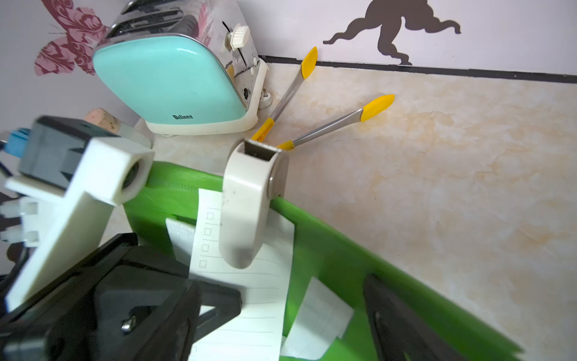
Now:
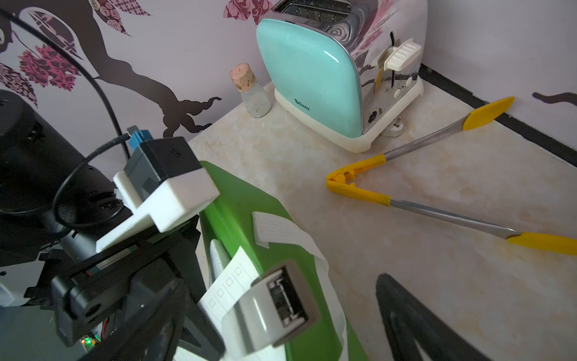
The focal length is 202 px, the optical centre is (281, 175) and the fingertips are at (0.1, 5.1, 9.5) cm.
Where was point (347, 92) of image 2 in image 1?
[216, 76]
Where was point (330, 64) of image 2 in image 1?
[190, 57]
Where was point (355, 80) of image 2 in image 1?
[217, 63]
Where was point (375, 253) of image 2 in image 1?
[307, 184]
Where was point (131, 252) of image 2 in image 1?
[70, 282]
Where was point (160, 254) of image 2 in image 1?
[115, 264]
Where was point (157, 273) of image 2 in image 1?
[124, 275]
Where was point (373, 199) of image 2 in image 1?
[282, 148]
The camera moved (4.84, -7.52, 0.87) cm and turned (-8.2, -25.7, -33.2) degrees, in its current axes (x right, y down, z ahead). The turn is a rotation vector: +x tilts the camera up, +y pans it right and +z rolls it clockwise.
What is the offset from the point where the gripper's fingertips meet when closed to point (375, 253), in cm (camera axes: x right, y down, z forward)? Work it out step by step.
Match in image 1: (307, 184)
Lens distortion: small, but non-square pixels can throw off triangulation
Depth ≈ 30.6 cm
Right of the camera ≈ 14.3 cm
Down from the camera ≈ 11.1 cm
From the fingertips = (right, down, depth) - fingertips = (14.3, 11.1, 30.6) - (0.1, 5.1, 9.5) = (14.2, 6.0, 21.1) cm
Between the fingers? no
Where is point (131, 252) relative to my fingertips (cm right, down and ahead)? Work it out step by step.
Match in image 1: (70, 282)
Lens distortion: small
With the camera's turn undone = (70, 282) rotated by (8.2, 25.7, 33.2) degrees = (196, 154)
Disparity in y = 154 - 252 = -98 px
Pixels from centre = 154 - 175 = -21 px
Depth = (focal length × move down - pixels from centre × move ahead) / disparity = (202 × (-7.52) - (-21) × 0.87) / (-98) = (-1519.04 - (-18.27)) / (-98) = -1500.77 / (-98) = 15.3 cm
Right of the camera ≈ -11.4 cm
Down from the camera ≈ 5.5 cm
From the fingertips = (right, down, depth) - fingertips = (-11.4, 5.5, 15.3) - (0.1, 5.1, 9.5) = (-11.5, 0.4, 5.8) cm
Between the fingers? no
